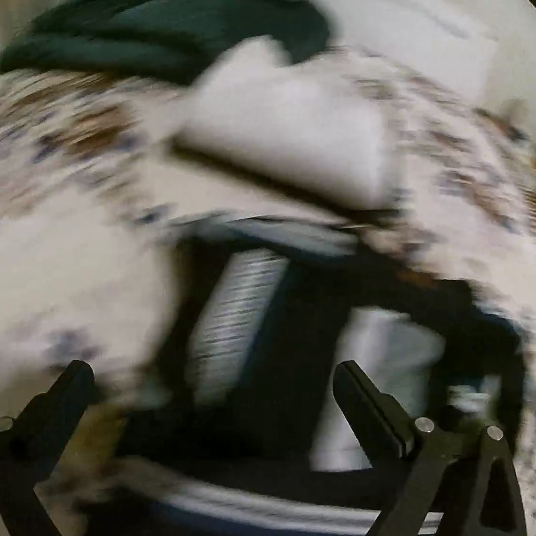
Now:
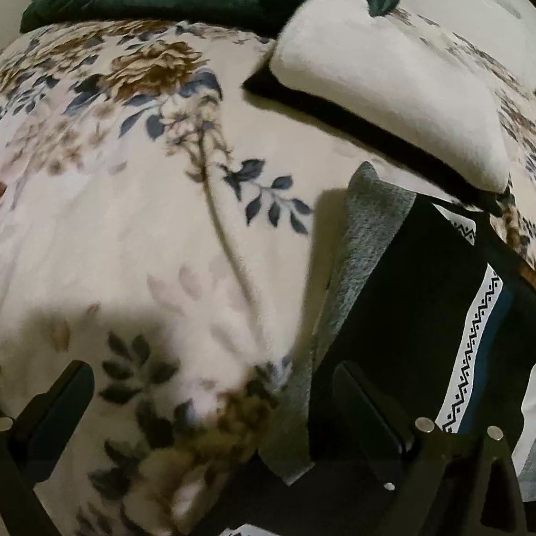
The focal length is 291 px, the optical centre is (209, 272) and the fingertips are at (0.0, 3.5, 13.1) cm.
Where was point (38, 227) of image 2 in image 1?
[8, 256]
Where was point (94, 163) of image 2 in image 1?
[49, 209]
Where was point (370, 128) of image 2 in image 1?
[263, 174]
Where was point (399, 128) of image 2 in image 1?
[286, 172]
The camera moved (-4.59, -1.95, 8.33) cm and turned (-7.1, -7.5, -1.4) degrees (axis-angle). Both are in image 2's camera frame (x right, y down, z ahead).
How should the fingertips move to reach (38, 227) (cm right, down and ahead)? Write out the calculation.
Match in image 1: (8, 256)
Lens distortion: too large to triangulate
Depth ≈ 22.1 cm
Right of the camera ≈ -15.0 cm
Down from the camera ≈ -4.0 cm
From the fingertips = (right, down, depth) − fingertips = (-15.0, -4.0, 22.1) − (0.0, 3.5, 13.1) = (-15.0, -7.5, 9.0) cm
Is that point where the fingertips would close? no
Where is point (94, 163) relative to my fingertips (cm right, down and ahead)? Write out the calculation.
Match in image 1: (49, 209)
Lens distortion: too large to triangulate
Depth ≈ 24.4 cm
Right of the camera ≈ -10.8 cm
Down from the camera ≈ -10.2 cm
From the fingertips = (right, down, depth) − fingertips = (-10.8, -10.2, 24.4) − (0.0, 3.5, 13.1) = (-10.8, -13.7, 11.3) cm
Is that point where the fingertips would close? no
